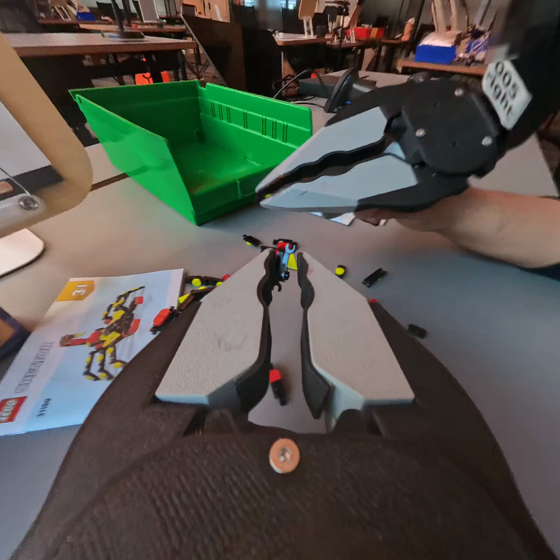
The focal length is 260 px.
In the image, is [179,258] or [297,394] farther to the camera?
[179,258]

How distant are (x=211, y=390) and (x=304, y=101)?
866mm

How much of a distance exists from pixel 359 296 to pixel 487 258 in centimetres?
28.3

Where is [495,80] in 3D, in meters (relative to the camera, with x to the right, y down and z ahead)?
(0.129, -0.119, 0.147)

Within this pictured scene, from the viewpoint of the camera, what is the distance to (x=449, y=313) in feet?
0.751

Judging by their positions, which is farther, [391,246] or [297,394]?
[391,246]

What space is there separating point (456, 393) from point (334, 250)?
236 mm

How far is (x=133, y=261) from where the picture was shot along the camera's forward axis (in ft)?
0.887

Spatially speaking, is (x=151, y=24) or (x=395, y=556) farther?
(x=151, y=24)

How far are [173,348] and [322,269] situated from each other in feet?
0.220

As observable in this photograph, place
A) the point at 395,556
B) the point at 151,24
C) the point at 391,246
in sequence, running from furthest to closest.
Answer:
the point at 151,24 → the point at 391,246 → the point at 395,556

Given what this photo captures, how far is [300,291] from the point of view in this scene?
24.5 centimetres

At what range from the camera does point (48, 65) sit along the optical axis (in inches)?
50.63

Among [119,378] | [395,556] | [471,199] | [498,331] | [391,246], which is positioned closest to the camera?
[395,556]

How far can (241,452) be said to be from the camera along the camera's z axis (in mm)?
51

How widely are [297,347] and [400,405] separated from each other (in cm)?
14.3

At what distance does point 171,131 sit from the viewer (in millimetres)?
485

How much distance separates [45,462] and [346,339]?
189mm

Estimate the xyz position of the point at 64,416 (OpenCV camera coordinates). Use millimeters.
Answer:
(-132, 84, 162)

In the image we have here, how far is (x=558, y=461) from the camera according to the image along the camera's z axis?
0.150 m

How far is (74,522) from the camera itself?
43mm

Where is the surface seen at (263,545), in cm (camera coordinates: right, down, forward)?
(-0.3, 4.1, 4.0)

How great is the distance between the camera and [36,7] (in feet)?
12.176
